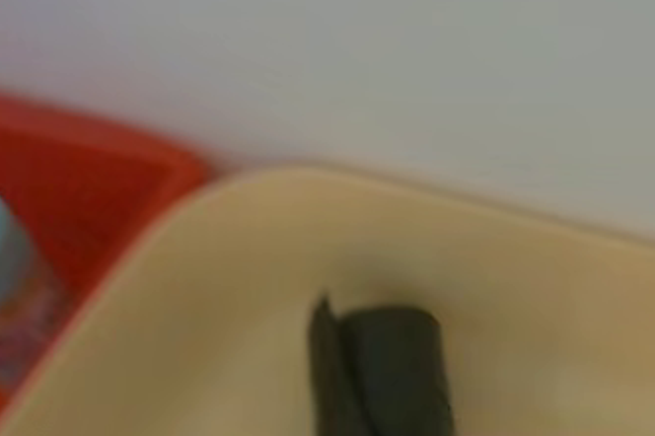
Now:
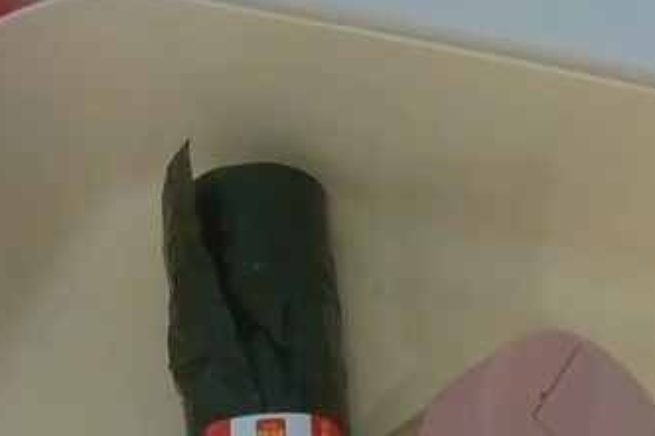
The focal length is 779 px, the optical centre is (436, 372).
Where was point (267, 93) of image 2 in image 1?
[401, 252]
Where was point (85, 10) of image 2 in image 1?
[267, 186]
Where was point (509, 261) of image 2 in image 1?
[590, 392]
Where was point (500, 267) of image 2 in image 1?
[581, 397]
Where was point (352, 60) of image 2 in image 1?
[475, 234]
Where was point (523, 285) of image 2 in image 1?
[601, 413]
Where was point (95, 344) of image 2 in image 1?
out of view
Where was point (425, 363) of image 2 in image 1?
out of view
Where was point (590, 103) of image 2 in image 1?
out of view
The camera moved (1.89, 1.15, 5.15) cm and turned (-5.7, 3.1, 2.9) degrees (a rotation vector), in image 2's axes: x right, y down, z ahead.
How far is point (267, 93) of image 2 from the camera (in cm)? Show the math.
In image 1: (401, 252)
Lens distortion: small
With the camera's turn undone = (401, 252) rotated by (5.7, -3.1, -2.9) degrees = (349, 174)
Shift in x = 349 − 267 = 82 px
Pixels from centre = 349 − 436 = -87 px
Depth = (focal length × move right − pixels from centre × move ahead) ÷ shift = (779 × 1.89 − (-87) × 5.15) ÷ 82 = (1472.31 − (-448.05)) ÷ 82 = 1920.36 ÷ 82 = 23.4 cm
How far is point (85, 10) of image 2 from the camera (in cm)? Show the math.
In image 1: (267, 186)
Lens distortion: small
With the camera's turn undone = (267, 186) rotated by (5.7, -3.1, -2.9) degrees = (205, 109)
Shift in x = 205 − 85 = 120 px
Pixels from centre = 205 − 436 = -231 px
Depth = (focal length × move right − pixels from centre × move ahead) ÷ shift = (779 × 1.89 − (-231) × 5.15) ÷ 120 = (1472.31 − (-1189.65)) ÷ 120 = 2661.96 ÷ 120 = 22.2 cm
